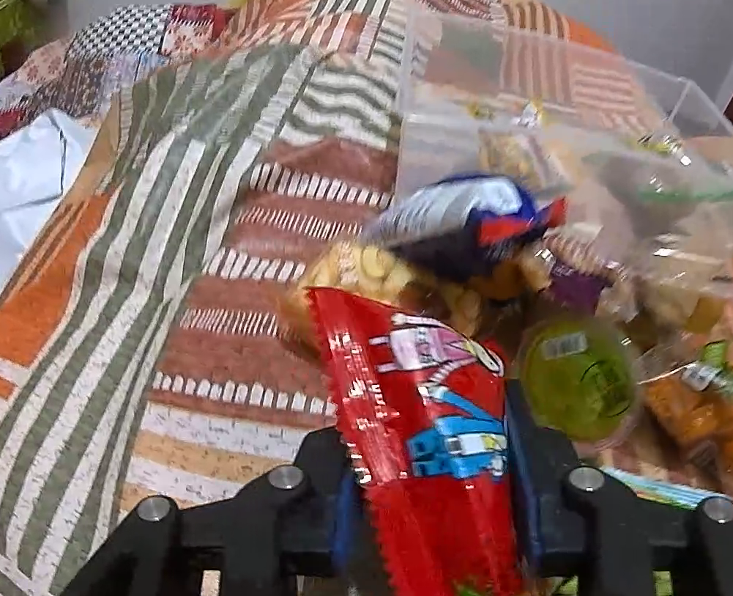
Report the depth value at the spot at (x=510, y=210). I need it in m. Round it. 0.16 metres
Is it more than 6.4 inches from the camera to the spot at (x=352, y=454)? no
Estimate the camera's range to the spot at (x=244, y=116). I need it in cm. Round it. 29 centimetres
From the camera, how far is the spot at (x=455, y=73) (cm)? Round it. 31 centimetres
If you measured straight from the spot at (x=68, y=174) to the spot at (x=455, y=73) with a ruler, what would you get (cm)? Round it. 48 centimetres
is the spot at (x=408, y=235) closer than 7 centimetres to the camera no
